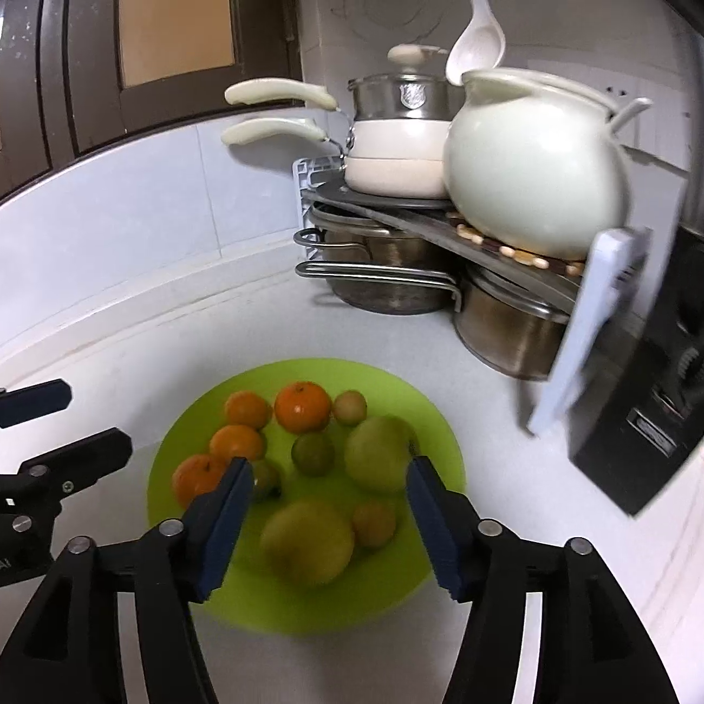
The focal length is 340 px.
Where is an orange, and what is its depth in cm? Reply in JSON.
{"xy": [302, 404], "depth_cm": 23.6}
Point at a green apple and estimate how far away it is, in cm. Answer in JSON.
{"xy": [380, 448], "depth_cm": 19.0}
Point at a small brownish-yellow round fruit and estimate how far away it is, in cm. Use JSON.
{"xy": [374, 519], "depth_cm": 17.3}
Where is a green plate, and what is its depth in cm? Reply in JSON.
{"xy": [254, 600], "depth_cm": 15.1}
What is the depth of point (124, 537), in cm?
19.1
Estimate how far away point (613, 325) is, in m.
0.244
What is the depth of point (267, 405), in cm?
25.5
